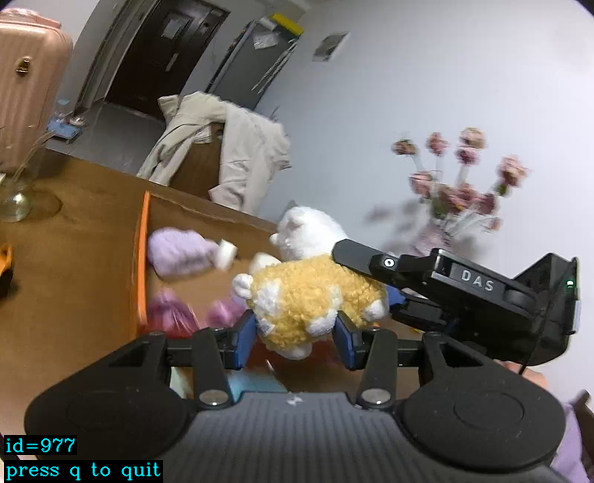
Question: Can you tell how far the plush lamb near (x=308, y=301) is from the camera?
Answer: ~15.1 cm

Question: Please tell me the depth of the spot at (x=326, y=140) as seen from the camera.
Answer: ~157.1 cm

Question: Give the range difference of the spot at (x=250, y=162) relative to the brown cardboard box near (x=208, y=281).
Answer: ~69.9 cm

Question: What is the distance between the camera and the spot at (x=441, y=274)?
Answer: ~13.5 cm

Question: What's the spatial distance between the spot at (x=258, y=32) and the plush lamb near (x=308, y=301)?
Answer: ~305.0 cm

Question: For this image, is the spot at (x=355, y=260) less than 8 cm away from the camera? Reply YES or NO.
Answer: NO

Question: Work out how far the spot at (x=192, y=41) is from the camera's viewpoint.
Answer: ~318.0 cm

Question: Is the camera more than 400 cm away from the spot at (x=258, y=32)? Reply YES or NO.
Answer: NO

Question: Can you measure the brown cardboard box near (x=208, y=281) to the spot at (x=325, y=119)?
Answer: ~155.7 cm

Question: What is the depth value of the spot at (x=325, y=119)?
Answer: ~163.3 cm

